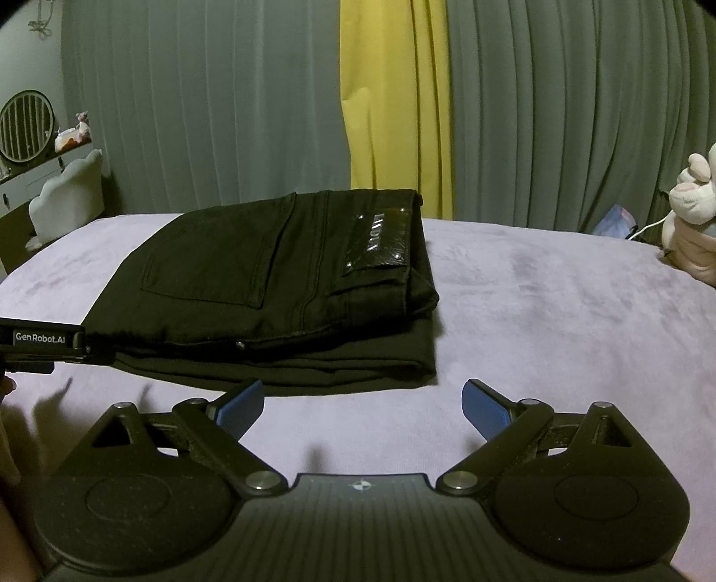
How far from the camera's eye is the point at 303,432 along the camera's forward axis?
8.22 inches

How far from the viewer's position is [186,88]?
3.191 feet

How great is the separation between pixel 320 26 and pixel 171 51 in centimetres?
64.7

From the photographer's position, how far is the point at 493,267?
0.364 meters

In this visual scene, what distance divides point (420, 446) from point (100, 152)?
5.541 ft

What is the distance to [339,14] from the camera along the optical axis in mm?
753

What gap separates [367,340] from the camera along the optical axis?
242 mm

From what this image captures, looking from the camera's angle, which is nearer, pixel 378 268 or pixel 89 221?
pixel 378 268

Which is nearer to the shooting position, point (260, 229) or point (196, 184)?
point (260, 229)

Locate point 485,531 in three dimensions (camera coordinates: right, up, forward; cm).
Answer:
(2.0, -3.7, 4.2)

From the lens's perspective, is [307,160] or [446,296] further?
[307,160]

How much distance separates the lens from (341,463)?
7.45 inches

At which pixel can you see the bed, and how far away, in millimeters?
(559, 313), 290 millimeters

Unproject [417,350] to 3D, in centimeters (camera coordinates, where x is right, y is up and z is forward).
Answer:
(4.1, -3.5, 23.3)

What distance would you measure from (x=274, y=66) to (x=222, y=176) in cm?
47.4

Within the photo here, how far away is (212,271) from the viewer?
0.914ft

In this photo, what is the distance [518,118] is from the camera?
0.880 metres

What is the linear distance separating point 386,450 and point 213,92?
4.225 ft
